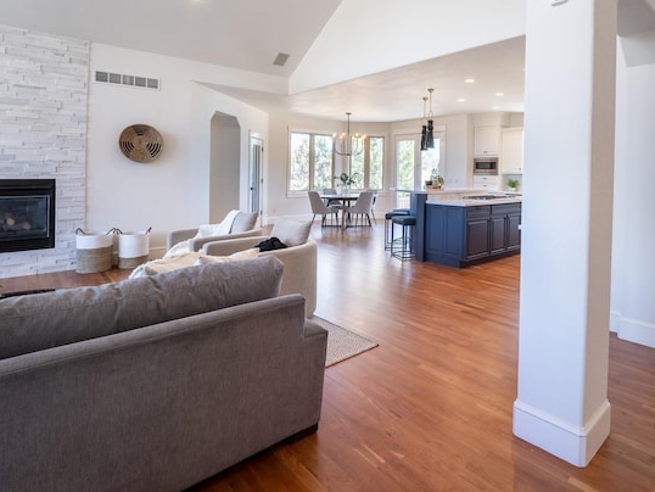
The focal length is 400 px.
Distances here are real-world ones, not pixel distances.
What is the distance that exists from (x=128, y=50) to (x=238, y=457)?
18.8 feet

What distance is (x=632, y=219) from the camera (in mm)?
3039

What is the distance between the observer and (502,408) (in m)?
2.20

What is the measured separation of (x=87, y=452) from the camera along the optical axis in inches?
53.0

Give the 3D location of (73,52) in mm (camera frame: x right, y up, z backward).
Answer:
(-3206, 2452, -5187)

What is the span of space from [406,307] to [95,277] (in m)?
3.81

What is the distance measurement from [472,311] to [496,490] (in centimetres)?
229

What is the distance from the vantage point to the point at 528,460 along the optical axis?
1.80 meters

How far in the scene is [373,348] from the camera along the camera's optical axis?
2972 millimetres

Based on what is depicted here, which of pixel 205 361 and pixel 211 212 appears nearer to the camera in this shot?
pixel 205 361

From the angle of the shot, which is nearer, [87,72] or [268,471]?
[268,471]

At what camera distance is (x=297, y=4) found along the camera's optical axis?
18.0ft

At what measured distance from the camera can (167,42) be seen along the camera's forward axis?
5.62 m

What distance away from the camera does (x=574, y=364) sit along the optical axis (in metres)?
1.74

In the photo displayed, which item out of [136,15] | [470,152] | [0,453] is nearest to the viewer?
[0,453]

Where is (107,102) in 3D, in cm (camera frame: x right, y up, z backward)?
(-294, 193, -550)

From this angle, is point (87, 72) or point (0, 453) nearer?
point (0, 453)

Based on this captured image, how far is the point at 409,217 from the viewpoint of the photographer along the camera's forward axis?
6.12m

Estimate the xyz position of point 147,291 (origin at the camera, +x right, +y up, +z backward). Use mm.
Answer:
(-667, -167, -1554)

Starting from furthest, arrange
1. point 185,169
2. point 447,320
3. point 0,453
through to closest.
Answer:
1. point 185,169
2. point 447,320
3. point 0,453

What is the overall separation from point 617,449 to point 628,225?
1932 mm

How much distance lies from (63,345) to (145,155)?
5041 mm

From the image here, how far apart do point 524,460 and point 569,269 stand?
34.2 inches
